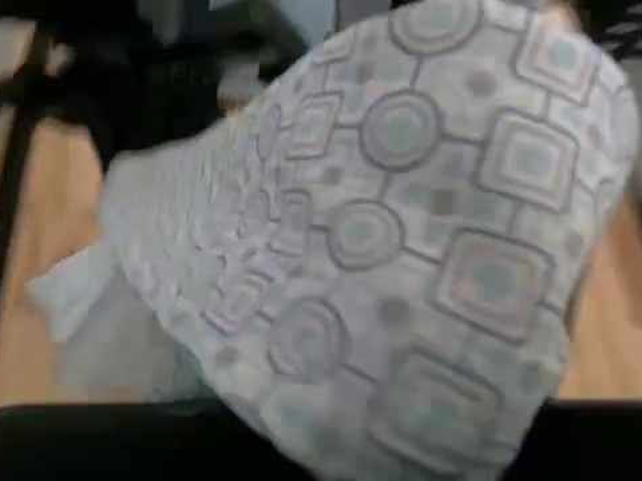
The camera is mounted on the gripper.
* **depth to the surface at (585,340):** 0.49 m.
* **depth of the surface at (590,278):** 0.52 m.
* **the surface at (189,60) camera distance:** 0.22 m.
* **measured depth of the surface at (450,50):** 0.06 m.
